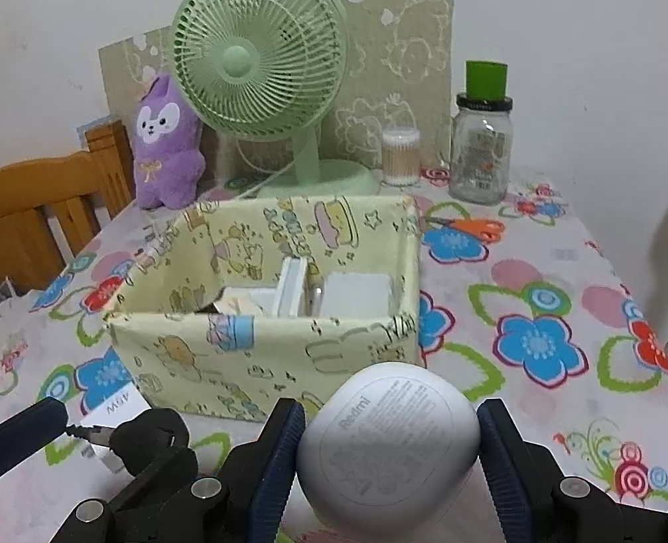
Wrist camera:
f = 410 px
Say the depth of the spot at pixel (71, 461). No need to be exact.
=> 25 cm
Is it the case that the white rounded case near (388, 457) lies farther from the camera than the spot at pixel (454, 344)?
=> no
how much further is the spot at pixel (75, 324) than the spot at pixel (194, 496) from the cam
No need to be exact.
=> 32 cm
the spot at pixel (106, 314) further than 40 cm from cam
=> no
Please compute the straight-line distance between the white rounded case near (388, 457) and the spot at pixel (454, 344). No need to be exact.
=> 23 cm
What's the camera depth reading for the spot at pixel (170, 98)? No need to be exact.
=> 57 cm
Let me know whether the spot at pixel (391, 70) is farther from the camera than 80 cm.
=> no
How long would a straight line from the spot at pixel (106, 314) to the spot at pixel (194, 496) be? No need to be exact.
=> 20 cm
